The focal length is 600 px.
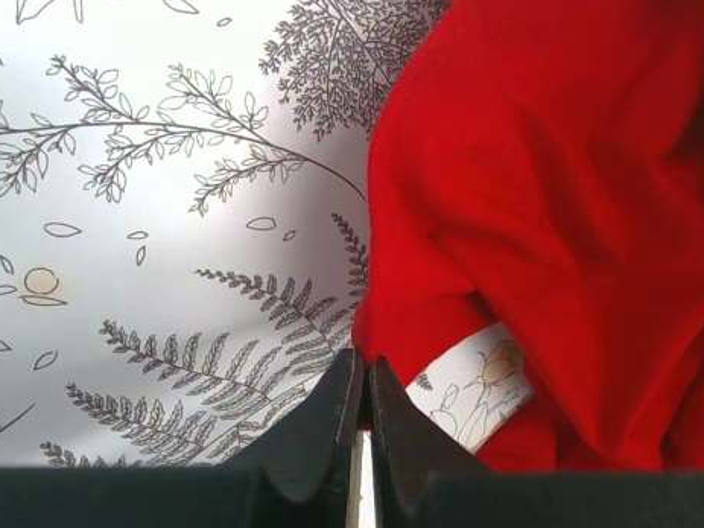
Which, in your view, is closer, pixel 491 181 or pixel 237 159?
pixel 237 159

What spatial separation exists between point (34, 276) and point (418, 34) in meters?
0.12

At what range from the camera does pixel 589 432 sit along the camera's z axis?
0.21 metres

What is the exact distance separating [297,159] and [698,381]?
0.625 ft

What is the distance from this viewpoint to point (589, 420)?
8.22 inches

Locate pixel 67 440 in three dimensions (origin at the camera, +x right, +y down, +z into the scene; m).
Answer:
(-0.078, 0.049, 0.163)

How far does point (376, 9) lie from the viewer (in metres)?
0.17

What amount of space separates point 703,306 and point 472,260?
0.08 meters

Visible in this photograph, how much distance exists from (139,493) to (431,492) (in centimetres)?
1.6

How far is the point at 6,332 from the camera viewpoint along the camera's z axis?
15.0 centimetres

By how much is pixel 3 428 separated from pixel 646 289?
0.20m

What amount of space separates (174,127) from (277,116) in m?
0.03

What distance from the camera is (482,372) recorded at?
0.23 m

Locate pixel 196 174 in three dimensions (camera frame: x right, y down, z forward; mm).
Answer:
(-41, -24, 161)

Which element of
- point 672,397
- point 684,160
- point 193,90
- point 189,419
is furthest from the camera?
point 672,397

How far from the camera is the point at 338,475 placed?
75 mm

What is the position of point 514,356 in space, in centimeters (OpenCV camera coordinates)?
(6.4, 3.7, 23.2)

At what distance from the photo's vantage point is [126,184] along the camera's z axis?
154 mm

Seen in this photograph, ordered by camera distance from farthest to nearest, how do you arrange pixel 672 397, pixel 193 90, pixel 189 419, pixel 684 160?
pixel 672 397
pixel 684 160
pixel 189 419
pixel 193 90

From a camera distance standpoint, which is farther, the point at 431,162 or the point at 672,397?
the point at 672,397

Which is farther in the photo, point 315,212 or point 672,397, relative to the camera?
point 672,397

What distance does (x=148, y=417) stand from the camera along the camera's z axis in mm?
172

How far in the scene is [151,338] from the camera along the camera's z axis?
6.56 inches
